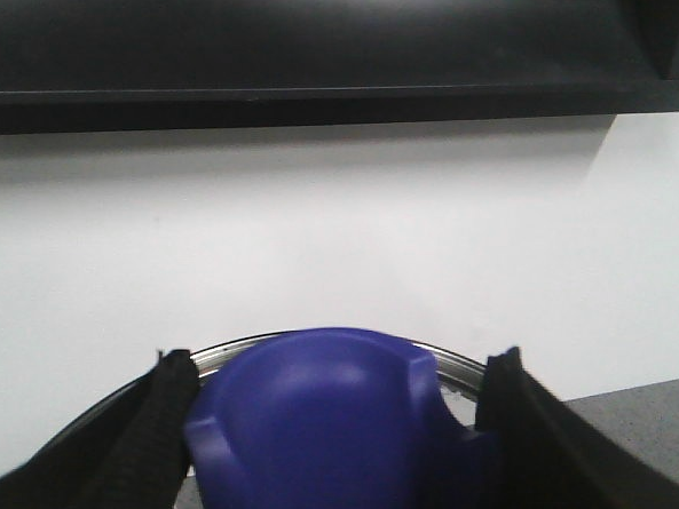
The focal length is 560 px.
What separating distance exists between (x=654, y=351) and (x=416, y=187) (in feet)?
1.095

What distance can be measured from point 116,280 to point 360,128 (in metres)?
0.202

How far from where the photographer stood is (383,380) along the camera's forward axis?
0.376ft

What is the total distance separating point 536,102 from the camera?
36.3cm

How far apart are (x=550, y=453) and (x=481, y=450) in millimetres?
15

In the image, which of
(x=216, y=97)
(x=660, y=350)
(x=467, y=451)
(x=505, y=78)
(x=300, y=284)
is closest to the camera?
(x=467, y=451)

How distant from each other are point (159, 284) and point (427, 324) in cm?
22.4

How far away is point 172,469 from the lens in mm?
95

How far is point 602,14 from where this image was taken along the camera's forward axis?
1.271 ft

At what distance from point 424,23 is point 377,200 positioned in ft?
0.441

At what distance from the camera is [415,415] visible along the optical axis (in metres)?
0.109

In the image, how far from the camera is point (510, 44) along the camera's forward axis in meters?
0.364

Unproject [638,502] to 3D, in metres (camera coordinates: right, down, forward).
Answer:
(0.035, 0.029, 0.068)

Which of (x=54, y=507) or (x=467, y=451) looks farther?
(x=467, y=451)

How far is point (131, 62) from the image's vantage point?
0.295 m

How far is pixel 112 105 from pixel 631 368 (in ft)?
1.776

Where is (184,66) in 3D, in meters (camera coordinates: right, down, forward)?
(-0.083, -0.101, 0.303)

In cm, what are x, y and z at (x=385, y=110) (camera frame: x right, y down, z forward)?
(2.7, -8.7, 33.5)

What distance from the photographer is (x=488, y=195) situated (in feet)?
1.502

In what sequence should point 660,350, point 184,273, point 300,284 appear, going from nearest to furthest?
point 184,273 → point 300,284 → point 660,350

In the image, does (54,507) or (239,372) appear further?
(239,372)

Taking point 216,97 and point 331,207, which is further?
point 331,207

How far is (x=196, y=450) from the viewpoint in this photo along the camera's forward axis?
96 mm
